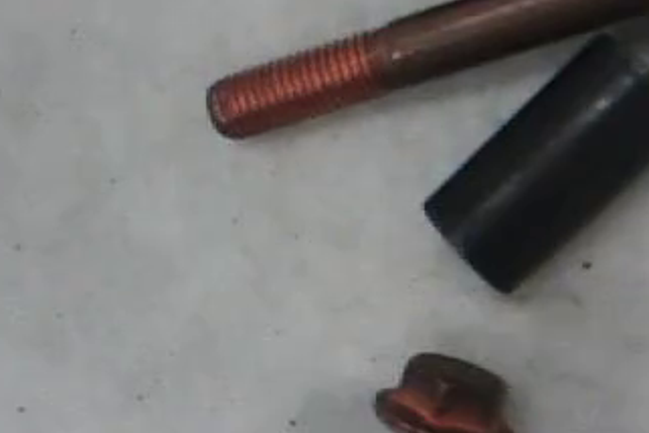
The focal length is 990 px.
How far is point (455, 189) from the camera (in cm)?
13.4
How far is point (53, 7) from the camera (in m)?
0.153
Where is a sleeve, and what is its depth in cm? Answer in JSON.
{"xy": [552, 164], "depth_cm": 12.9}
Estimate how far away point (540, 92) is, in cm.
13.4
